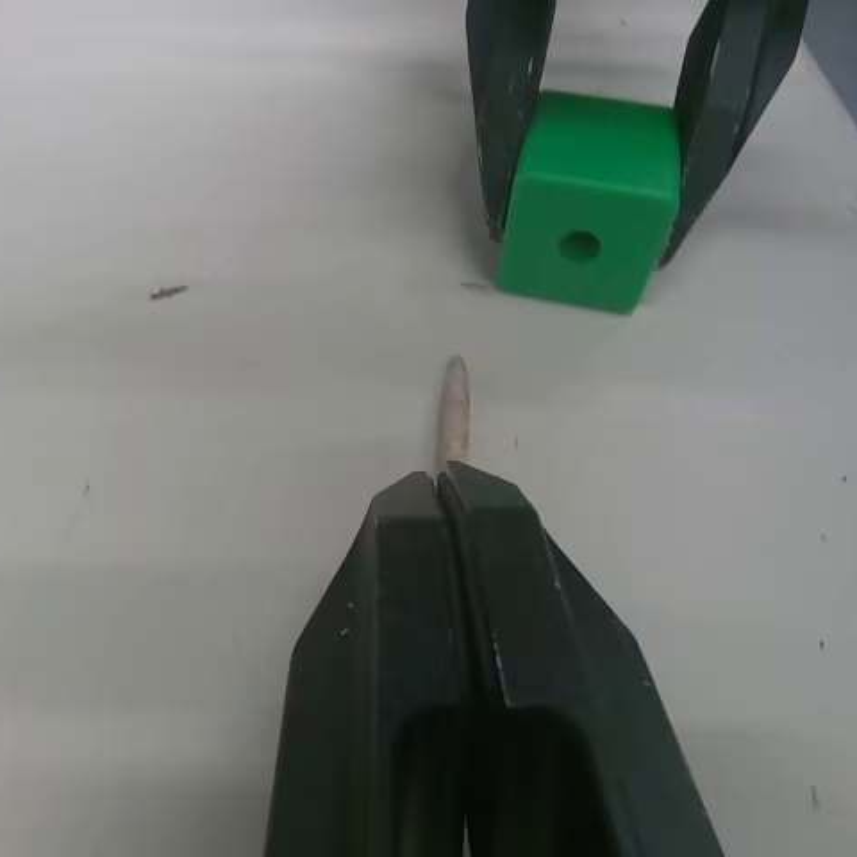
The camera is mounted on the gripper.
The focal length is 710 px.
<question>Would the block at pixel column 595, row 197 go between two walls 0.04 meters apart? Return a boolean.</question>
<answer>True</answer>
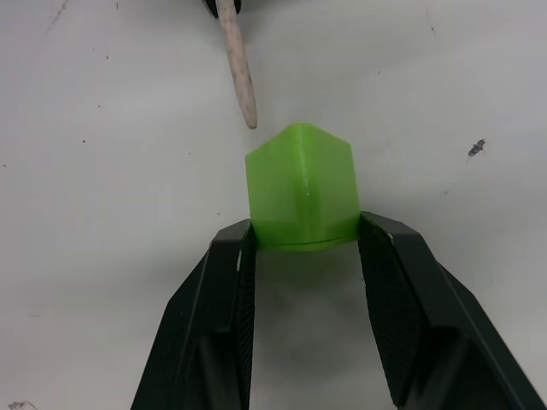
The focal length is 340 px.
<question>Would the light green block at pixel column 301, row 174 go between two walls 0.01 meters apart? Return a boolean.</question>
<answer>False</answer>
